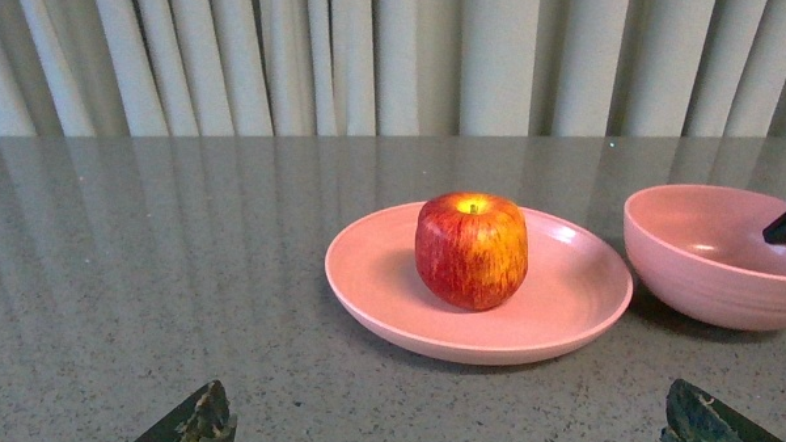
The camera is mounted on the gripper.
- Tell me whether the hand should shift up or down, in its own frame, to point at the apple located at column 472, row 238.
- Down.
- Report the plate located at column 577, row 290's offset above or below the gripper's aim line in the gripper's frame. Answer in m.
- 0.11 meters down.
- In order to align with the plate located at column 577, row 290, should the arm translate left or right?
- Right.
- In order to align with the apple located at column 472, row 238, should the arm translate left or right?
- Right.
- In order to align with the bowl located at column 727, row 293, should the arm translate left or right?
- Right.
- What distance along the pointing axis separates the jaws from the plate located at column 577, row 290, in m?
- 0.22 meters.
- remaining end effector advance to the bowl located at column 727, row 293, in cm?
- 17 centimeters.
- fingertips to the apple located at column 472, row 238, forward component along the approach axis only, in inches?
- 8 inches.
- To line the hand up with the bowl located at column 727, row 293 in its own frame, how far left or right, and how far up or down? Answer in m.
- 0.18 meters right, 0.08 meters down.
